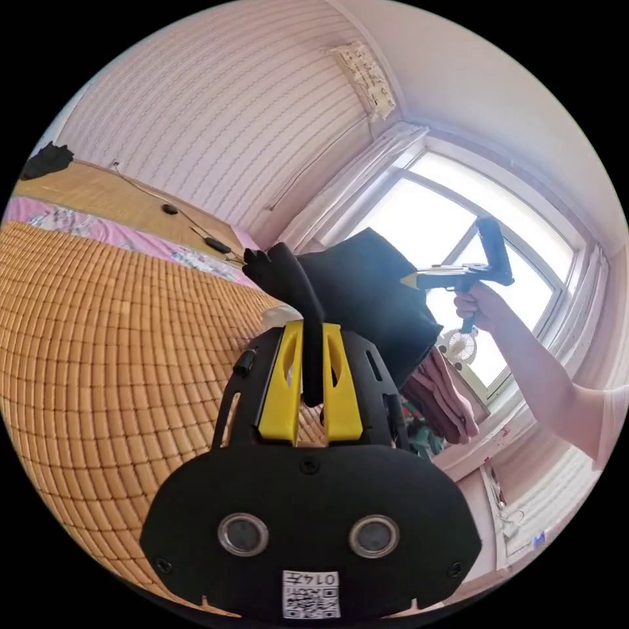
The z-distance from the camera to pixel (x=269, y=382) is 7.8 cm.
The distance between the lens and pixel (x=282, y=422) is 6.3 cm.
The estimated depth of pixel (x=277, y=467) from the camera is 4.4 cm.
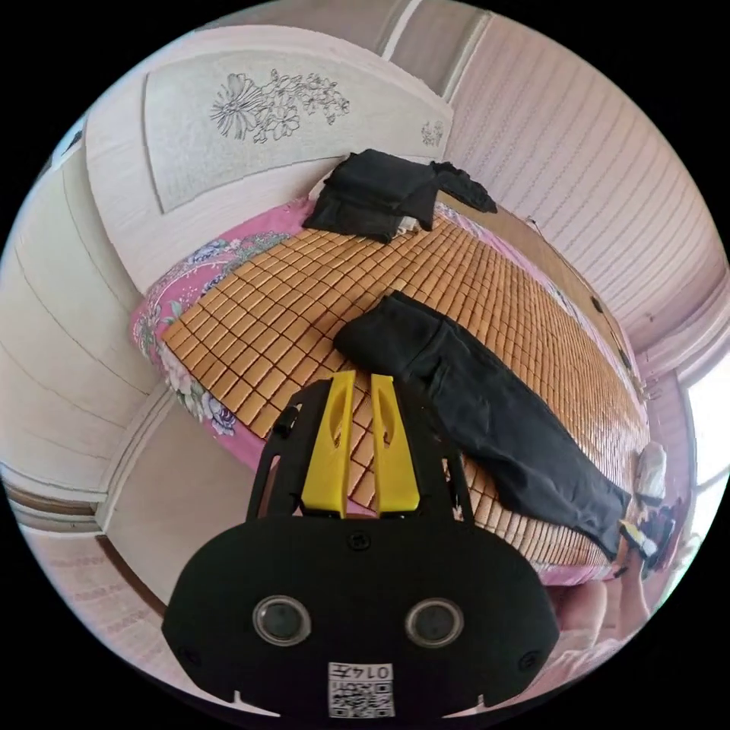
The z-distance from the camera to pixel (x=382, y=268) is 43.7 cm.
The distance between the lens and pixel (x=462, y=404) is 31.3 cm.
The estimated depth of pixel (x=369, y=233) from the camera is 46.7 cm.
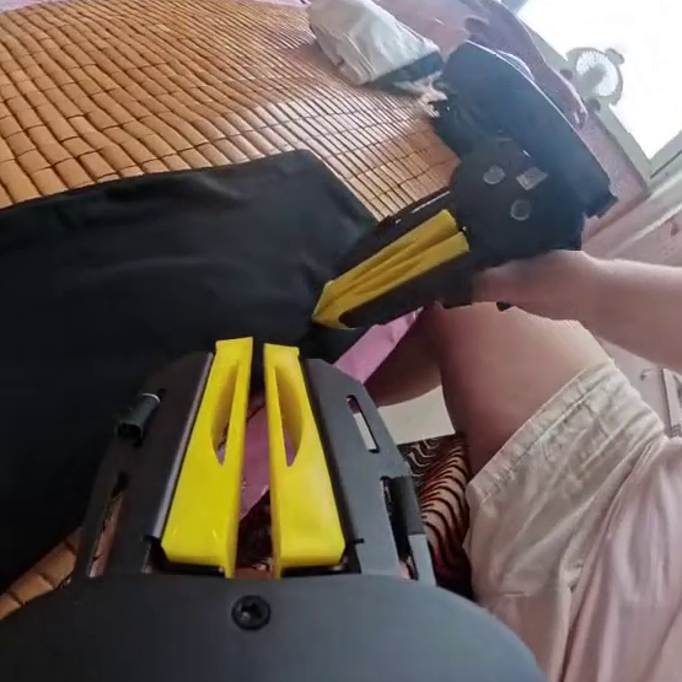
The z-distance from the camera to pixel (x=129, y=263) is 22.2 cm.
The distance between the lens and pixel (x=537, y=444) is 28.0 cm.
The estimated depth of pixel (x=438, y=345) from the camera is 48.9 cm.
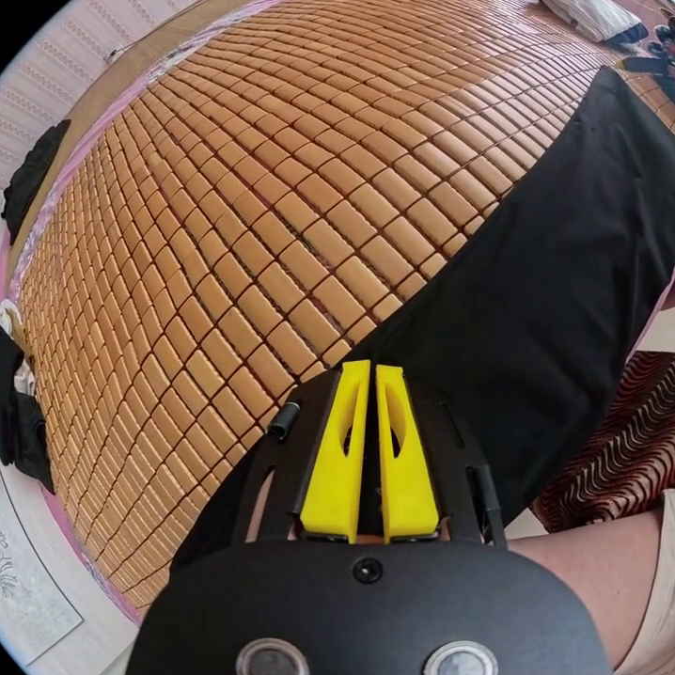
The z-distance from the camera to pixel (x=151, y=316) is 23.4 cm.
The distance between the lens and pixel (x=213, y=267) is 22.1 cm.
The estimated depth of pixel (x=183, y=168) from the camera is 24.7 cm.
